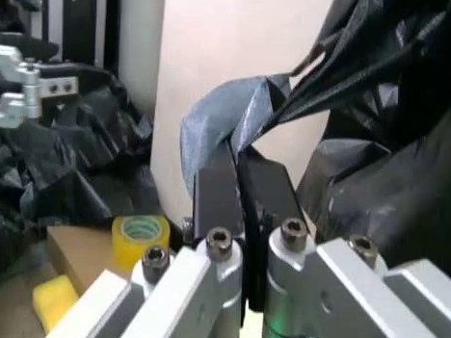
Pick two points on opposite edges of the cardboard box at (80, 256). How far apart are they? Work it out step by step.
Physical size ≈ 12.8 cm
Endpoints: (52, 263), (111, 250)
Size in the image = √((111 - 52)² + (263 - 250)²) = 60 px
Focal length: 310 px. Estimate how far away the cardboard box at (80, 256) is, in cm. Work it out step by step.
Depth = focal length · physical size / size in the image = 310 · 12.8 / 60 = 66.1 cm
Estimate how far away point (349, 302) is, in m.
0.067
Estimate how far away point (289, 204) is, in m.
0.100
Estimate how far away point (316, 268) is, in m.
0.077
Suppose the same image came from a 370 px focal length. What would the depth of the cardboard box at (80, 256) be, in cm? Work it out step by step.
Depth = focal length · physical size / size in the image = 370 · 12.8 / 60 = 78.9 cm
